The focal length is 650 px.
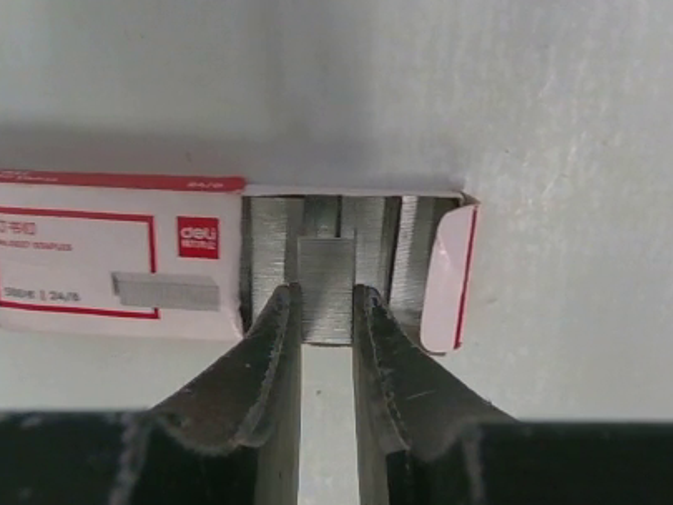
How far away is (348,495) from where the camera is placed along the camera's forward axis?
19.0cm

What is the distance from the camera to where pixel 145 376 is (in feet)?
0.583

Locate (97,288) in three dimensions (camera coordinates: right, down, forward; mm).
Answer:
(-57, 8, 155)

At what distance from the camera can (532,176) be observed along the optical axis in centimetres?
15.0

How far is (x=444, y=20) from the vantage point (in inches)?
5.44

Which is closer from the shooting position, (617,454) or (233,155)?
(617,454)

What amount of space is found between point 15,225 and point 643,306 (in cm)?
15.3

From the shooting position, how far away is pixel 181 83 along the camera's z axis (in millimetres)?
147

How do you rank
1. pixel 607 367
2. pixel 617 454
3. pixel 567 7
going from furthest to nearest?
pixel 607 367
pixel 567 7
pixel 617 454

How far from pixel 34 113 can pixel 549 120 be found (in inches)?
4.71

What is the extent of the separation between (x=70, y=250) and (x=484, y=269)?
0.099m

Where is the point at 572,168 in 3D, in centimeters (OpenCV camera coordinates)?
(5.4, -1.9, 14.9)

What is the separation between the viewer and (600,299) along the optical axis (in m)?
0.161

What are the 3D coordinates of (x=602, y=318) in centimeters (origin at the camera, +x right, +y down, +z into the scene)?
(6.7, 1.6, 16.3)

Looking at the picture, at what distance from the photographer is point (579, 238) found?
0.509 ft

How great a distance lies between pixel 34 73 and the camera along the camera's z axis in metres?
0.148

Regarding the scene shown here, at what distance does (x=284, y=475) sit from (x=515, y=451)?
60mm

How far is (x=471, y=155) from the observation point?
0.149 m

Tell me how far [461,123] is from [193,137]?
0.203 ft

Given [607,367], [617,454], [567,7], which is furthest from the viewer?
[607,367]

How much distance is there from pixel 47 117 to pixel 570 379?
0.146 metres

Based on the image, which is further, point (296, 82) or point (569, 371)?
point (569, 371)

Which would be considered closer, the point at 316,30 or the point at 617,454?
the point at 617,454
